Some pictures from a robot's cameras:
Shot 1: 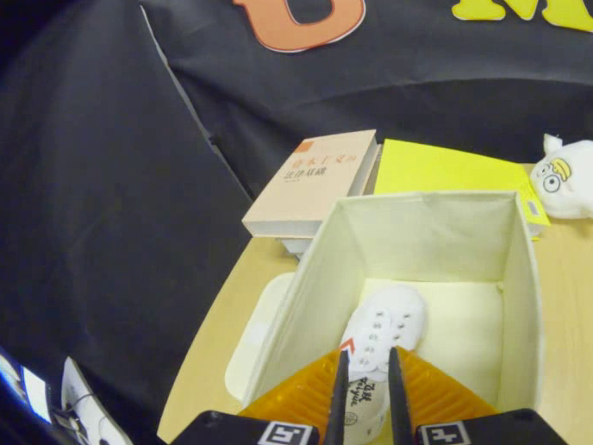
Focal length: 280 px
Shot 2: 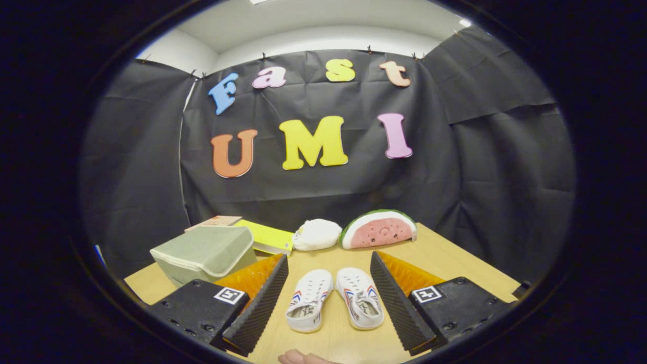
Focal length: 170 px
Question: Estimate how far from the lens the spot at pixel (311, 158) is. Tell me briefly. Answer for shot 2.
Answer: 0.855 m or so.

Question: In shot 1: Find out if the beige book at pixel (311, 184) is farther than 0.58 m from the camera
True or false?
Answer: False.

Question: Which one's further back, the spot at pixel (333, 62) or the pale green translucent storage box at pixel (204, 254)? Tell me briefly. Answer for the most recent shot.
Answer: The spot at pixel (333, 62) is the more distant one.

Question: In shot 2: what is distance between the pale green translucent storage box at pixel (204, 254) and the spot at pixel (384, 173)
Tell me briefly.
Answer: It comes to 0.850 m.

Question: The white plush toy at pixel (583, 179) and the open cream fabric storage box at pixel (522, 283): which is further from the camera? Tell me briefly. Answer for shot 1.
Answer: It's the white plush toy.

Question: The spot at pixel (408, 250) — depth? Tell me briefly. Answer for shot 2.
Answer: About 0.466 m.

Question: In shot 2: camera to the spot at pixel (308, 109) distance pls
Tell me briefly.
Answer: I'd estimate 0.836 m.

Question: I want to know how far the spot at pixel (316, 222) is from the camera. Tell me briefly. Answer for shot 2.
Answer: Somewhere near 0.604 m.

